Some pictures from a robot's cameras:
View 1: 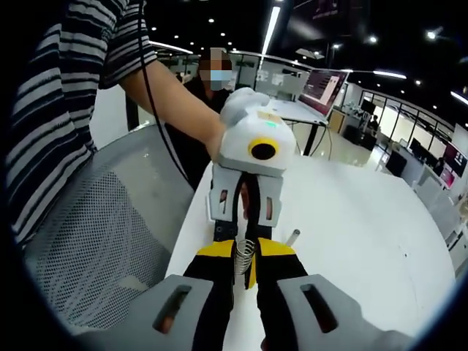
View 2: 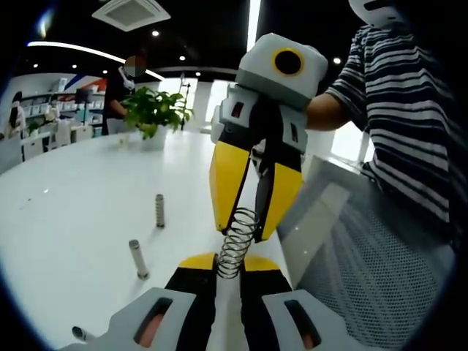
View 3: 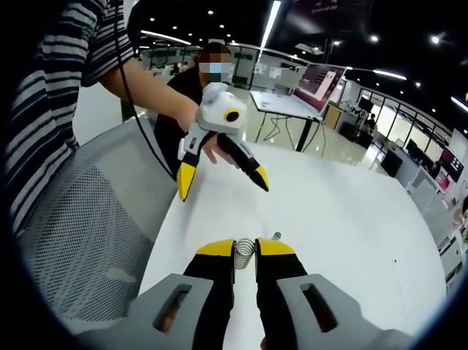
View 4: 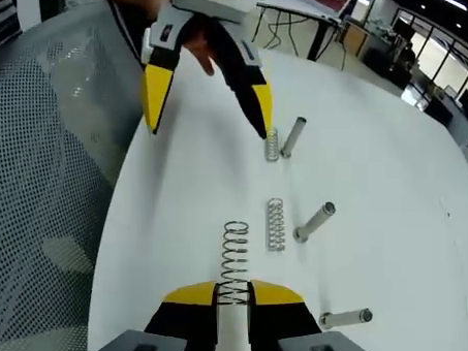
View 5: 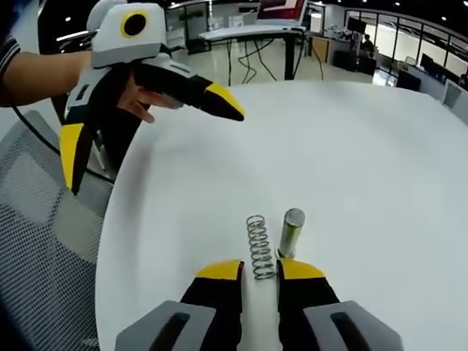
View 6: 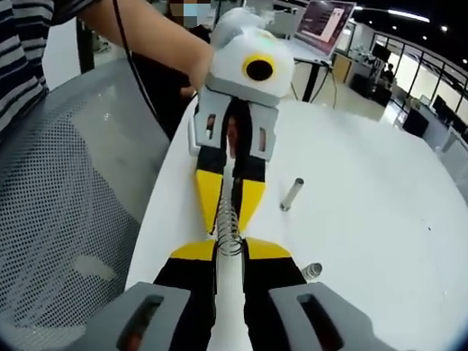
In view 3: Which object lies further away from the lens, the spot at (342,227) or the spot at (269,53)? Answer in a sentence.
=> The more distant is the spot at (269,53).
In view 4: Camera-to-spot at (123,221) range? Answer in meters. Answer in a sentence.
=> That's 0.183 metres.
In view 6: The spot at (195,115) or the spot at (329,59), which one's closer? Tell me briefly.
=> the spot at (195,115)
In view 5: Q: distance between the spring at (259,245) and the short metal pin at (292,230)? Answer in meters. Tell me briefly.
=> Looks like 0.054 metres.
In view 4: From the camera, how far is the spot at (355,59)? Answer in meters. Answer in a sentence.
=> The camera is 3.782 metres from the spot at (355,59).
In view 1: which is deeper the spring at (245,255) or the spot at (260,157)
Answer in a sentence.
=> That's the spot at (260,157).
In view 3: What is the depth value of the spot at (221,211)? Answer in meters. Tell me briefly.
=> Roughly 0.301 metres.
